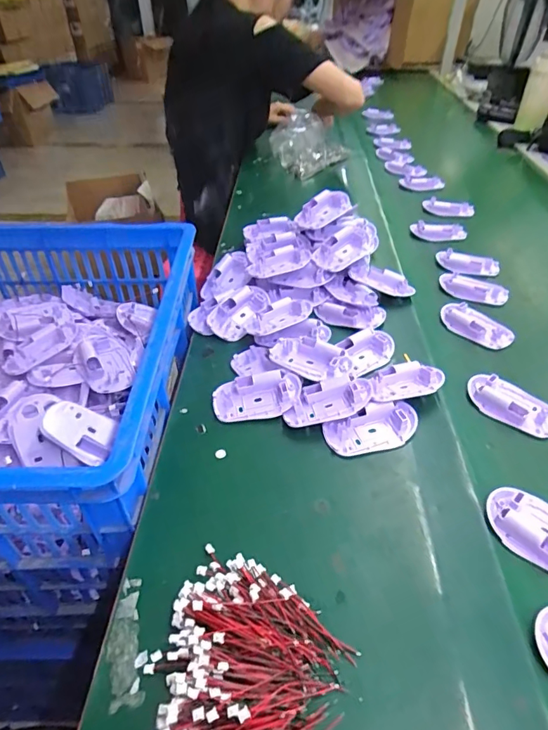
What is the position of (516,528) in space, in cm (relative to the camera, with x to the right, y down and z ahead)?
(20.4, 13.7, 38.0)

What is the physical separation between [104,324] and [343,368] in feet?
1.161

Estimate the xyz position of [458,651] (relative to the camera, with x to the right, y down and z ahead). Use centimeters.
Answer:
(13.0, 20.2, 31.9)

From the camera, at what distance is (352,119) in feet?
3.962

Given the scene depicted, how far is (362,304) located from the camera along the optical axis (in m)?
0.594

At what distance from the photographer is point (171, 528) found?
1.299 ft

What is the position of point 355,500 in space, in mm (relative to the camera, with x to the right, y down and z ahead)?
(74, 123, 411)

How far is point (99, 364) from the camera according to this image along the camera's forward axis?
53.1cm

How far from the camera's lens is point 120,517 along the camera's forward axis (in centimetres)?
40.8

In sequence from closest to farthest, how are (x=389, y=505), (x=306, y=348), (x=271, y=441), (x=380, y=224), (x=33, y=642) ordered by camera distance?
1. (x=389, y=505)
2. (x=271, y=441)
3. (x=306, y=348)
4. (x=33, y=642)
5. (x=380, y=224)

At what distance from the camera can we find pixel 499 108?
1.240 meters

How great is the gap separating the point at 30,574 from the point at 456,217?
855 millimetres

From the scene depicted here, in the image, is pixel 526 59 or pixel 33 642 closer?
pixel 33 642

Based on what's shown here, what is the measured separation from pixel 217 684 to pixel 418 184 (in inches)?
35.96

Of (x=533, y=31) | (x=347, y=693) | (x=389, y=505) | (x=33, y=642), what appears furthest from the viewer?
(x=533, y=31)

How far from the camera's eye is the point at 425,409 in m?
0.483

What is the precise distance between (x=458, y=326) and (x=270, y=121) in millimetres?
817

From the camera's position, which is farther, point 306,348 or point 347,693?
point 306,348

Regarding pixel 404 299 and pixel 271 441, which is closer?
pixel 271 441

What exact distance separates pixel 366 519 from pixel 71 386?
357 mm

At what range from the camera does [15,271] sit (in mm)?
713

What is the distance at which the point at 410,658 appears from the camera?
317 mm

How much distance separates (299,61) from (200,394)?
3.446 ft
